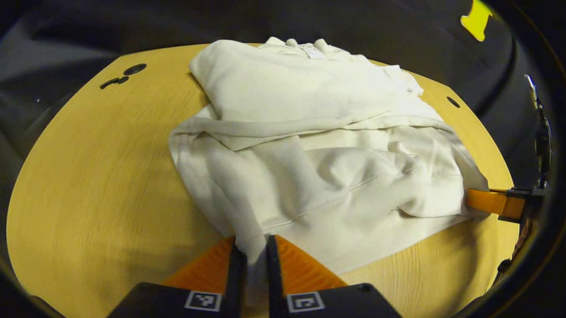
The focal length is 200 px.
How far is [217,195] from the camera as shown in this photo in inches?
6.08

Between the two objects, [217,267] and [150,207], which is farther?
[150,207]

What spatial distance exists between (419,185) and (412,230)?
5.1 cm

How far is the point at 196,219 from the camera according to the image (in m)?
0.15

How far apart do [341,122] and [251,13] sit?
34.3 centimetres

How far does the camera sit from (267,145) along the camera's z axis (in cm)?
19.0

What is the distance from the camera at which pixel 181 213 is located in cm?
14.8

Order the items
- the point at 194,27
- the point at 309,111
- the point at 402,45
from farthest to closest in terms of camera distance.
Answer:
the point at 402,45 > the point at 194,27 > the point at 309,111

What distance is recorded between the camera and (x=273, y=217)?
14.9cm

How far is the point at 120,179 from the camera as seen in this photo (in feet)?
0.51

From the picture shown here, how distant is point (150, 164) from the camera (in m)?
0.17

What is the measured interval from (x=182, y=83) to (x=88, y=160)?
7.89 inches

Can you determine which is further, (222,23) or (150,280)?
(222,23)

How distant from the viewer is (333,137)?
0.21 meters

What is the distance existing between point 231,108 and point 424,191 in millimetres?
227

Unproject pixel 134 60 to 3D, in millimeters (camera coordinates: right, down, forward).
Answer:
(-358, -284, 325)

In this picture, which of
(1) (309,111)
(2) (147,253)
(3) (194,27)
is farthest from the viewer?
(3) (194,27)

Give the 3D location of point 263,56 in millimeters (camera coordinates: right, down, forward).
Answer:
(-25, -175, 259)

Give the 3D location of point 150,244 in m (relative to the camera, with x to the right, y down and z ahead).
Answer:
(-0.109, 0.084, 0.125)

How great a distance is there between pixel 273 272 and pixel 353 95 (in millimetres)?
259

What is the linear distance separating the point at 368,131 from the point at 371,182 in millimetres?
85

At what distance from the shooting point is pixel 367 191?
6.44 inches

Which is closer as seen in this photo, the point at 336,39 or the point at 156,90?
the point at 156,90
